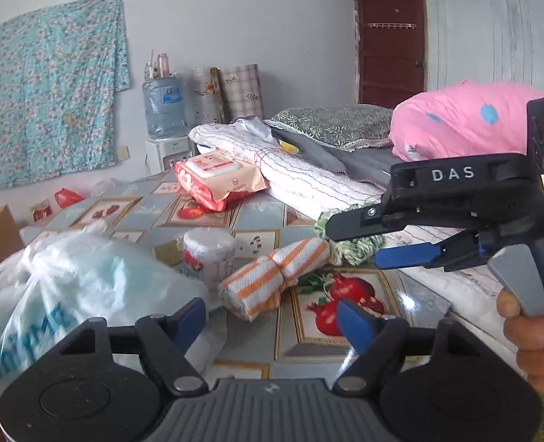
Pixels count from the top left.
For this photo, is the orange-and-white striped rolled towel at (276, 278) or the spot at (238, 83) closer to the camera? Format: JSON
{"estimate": "orange-and-white striped rolled towel at (276, 278)"}
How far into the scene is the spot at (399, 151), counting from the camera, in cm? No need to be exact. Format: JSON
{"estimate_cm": 59}
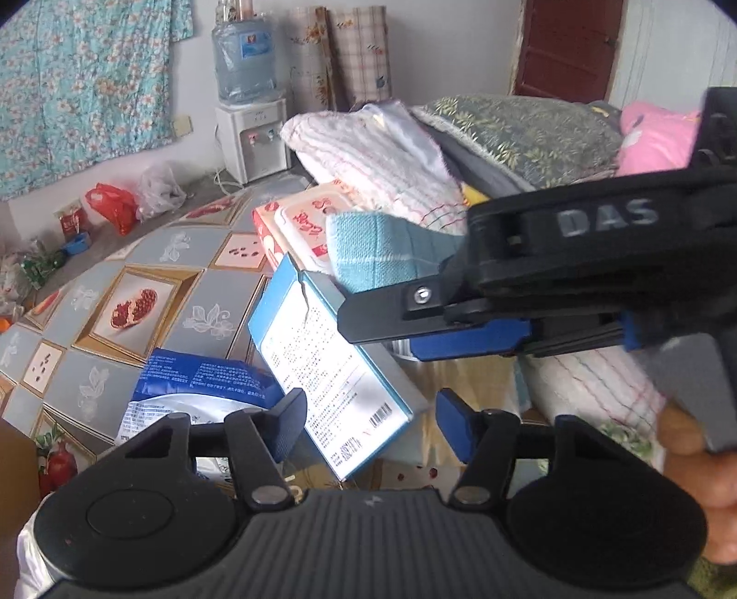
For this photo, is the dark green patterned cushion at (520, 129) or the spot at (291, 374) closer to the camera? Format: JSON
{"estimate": "spot at (291, 374)"}
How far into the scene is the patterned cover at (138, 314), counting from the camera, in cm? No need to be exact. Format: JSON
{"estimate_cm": 30}
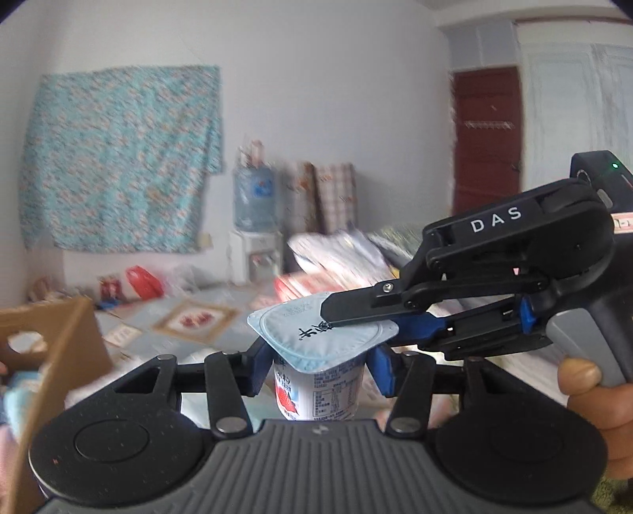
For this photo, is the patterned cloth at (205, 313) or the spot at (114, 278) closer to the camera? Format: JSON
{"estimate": "patterned cloth at (205, 313)"}
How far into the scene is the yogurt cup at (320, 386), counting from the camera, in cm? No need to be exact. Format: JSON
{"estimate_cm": 12}
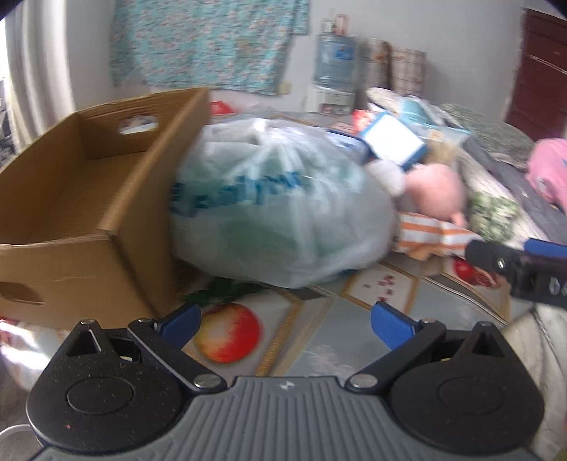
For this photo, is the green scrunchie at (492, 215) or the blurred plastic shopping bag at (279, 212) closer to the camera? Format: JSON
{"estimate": "blurred plastic shopping bag"}
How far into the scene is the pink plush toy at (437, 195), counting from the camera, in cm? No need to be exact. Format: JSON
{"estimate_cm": 34}
